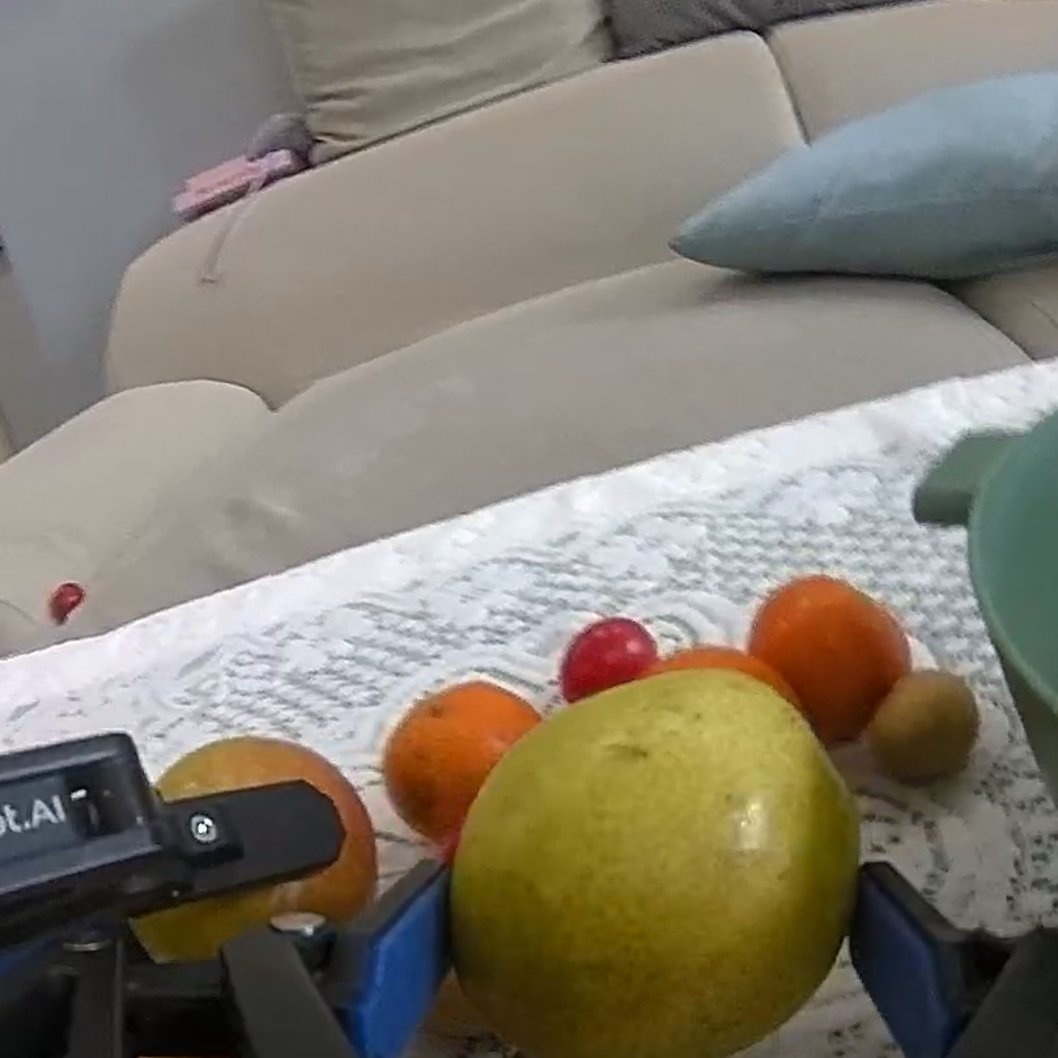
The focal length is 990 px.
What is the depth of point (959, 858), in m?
0.213
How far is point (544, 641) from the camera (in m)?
0.364
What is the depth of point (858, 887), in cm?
13.2
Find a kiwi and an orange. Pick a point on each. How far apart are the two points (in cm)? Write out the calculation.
Kiwi: pixel (926, 731), depth ~ 23.0 cm
Orange: pixel (824, 636), depth ~ 24.6 cm
Difference across the image ~ 3.2 cm
Depth difference = 24.6 - 23.0 = 1.6 cm
Total distance = sqrt(difference across the image**2 + depth difference**2) = sqrt(3.2**2 + 1.6**2) = 3.6 cm
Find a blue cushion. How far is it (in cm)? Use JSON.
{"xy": [963, 182], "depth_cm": 61.8}
